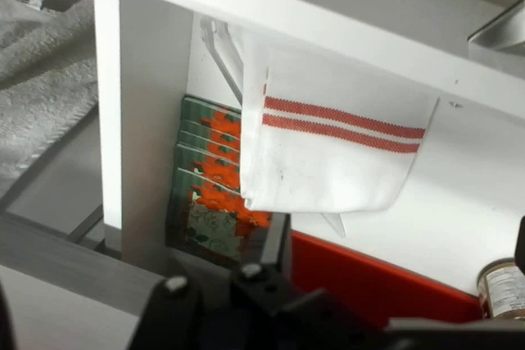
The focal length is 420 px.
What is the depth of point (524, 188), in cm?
38.2
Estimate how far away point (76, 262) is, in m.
0.321
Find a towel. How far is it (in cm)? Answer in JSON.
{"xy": [27, 45], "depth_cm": 51.8}
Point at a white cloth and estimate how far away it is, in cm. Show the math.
Position in the image: (337, 120)
Edge pixels: (242, 119), (411, 164)
Size in the image = √((411 - 242)² + (164 - 119)²) = 175 px
True size ≈ 15.6 cm
Depth = focal length × true size / size in the image = 420 × 15.6 / 175 = 37.4 cm
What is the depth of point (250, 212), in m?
0.449
